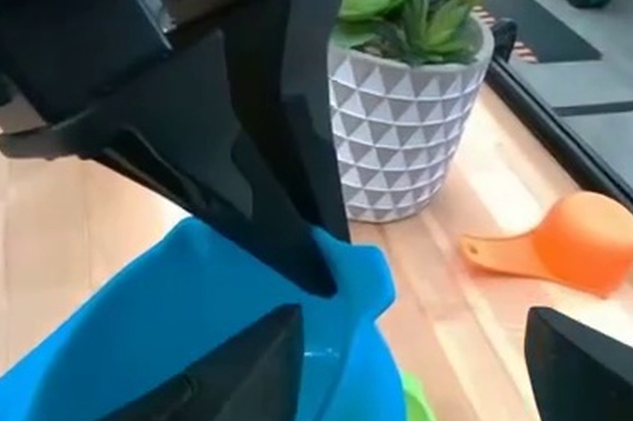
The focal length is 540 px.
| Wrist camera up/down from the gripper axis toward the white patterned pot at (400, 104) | up |
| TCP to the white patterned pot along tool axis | 0.228 meters |
